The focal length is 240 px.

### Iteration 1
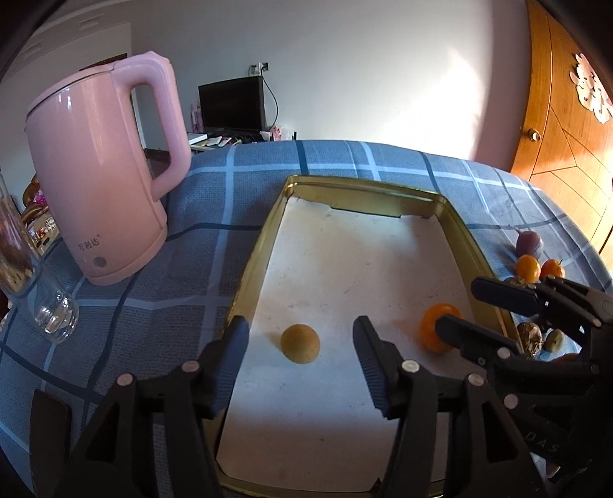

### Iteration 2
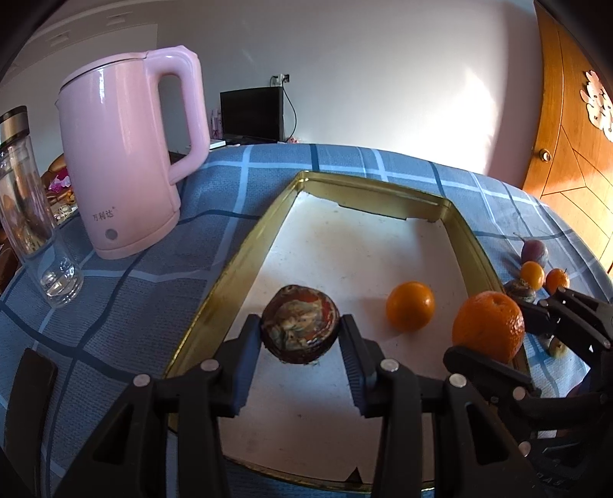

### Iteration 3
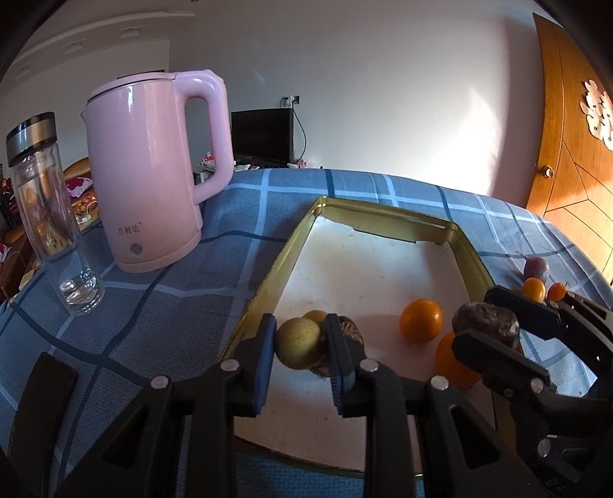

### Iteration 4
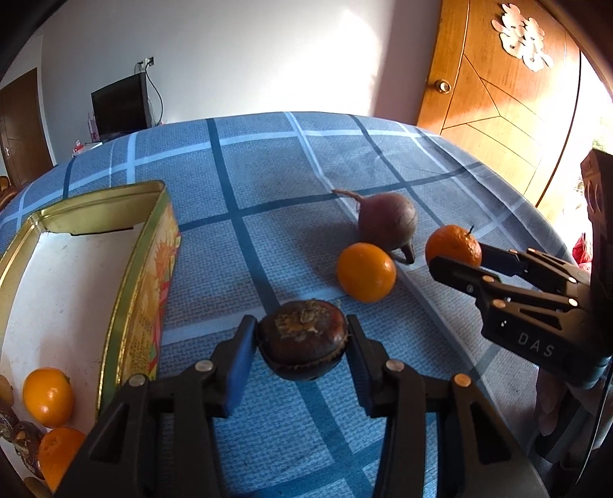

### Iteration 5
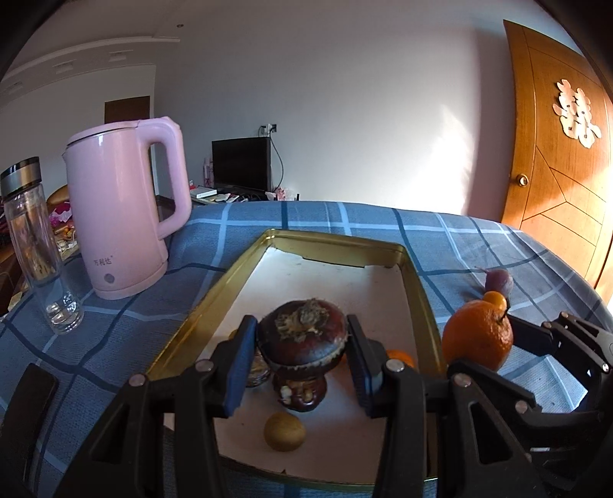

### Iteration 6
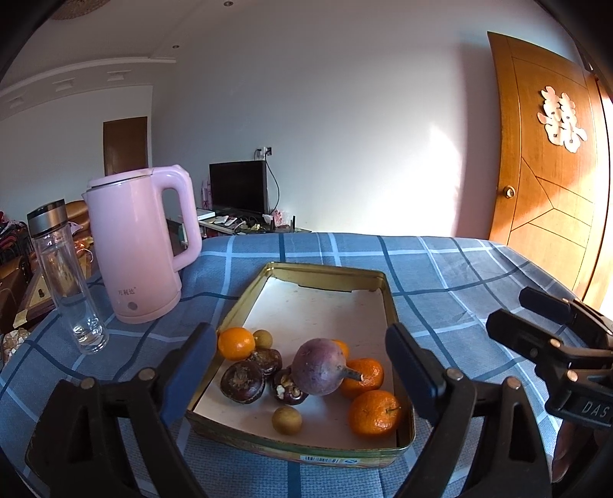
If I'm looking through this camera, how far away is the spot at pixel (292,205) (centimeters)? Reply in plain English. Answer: Looking through the camera, the spot at pixel (292,205) is about 181.8 centimeters away.
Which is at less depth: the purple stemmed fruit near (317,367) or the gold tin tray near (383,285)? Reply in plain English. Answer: Of the purple stemmed fruit near (317,367) and the gold tin tray near (383,285), nearest the camera position is the purple stemmed fruit.
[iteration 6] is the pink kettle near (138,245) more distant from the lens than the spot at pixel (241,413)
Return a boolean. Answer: true
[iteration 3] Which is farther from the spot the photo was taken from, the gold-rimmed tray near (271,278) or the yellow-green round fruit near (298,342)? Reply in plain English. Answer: Of the gold-rimmed tray near (271,278) and the yellow-green round fruit near (298,342), the one with the larger depth is the gold-rimmed tray.
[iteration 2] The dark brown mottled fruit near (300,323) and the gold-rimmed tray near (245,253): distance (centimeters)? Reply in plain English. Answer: The 3D distance between the dark brown mottled fruit near (300,323) and the gold-rimmed tray near (245,253) comes to 7.6 centimeters.
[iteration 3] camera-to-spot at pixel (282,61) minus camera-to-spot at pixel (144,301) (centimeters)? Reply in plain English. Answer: The front-to-back separation from the spot at pixel (144,301) back to the spot at pixel (282,61) is 118.1 centimeters.
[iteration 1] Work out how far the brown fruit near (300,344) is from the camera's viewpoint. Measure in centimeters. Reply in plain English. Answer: Along the camera's viewing axis, the brown fruit near (300,344) is 13.7 centimeters out.
